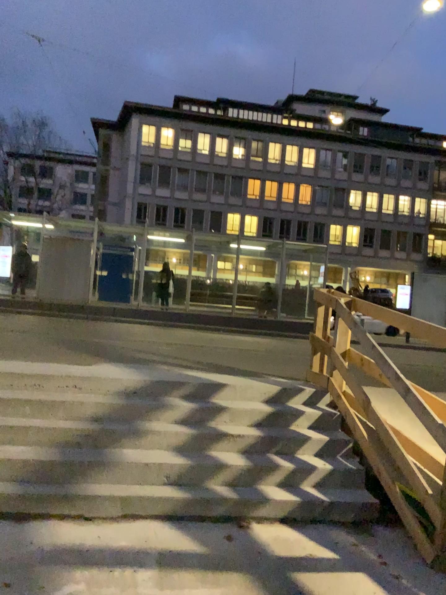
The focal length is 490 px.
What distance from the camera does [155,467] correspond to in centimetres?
395

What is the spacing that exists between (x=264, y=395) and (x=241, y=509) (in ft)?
4.50

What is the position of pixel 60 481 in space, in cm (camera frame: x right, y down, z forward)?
(-120, 141, 366)

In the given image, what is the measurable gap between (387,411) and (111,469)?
7.60ft

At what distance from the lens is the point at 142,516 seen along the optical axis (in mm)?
3514

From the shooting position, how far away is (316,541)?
3416mm

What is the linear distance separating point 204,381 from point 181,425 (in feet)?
2.17

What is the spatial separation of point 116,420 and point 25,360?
1298 millimetres

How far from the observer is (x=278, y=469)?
13.6ft

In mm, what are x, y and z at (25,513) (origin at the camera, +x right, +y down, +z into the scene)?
(-1368, 1549, 3426)

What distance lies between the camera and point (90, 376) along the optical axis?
4.75m

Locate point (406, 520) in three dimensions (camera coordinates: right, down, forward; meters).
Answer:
(1.30, 1.62, 3.48)

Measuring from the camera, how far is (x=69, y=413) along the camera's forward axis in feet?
14.1

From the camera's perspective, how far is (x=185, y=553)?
316cm

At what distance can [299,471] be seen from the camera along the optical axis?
4141 millimetres

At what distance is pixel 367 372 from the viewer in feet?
14.6
